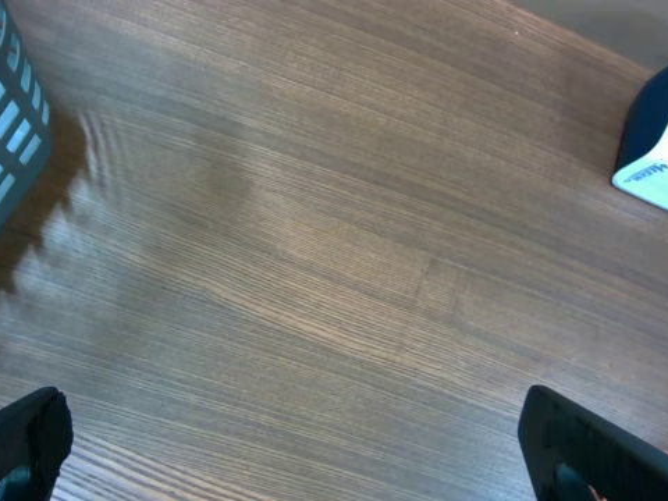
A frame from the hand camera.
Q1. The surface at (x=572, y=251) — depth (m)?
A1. 0.427 metres.

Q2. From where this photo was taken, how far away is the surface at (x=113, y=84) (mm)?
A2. 353 millimetres.

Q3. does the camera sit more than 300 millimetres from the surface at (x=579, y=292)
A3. Yes.

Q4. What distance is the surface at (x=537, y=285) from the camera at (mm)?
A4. 412 millimetres.

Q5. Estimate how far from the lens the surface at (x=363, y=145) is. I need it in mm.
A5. 396 millimetres.

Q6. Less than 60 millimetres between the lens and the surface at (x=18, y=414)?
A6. No.

